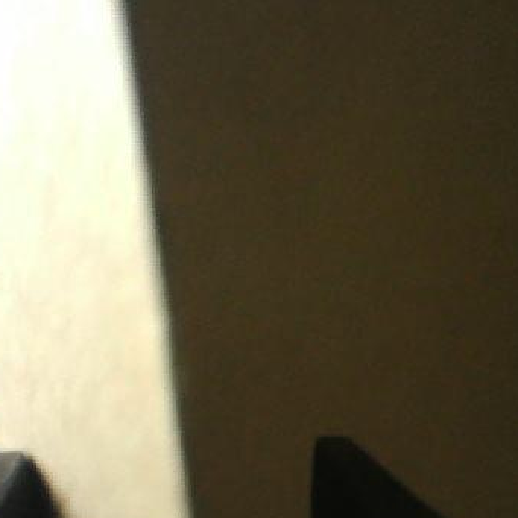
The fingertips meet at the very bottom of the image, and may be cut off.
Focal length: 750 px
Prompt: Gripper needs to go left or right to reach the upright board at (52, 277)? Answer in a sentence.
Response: Aligning the TCP with the upright board at (52, 277) requires a shift to the left.

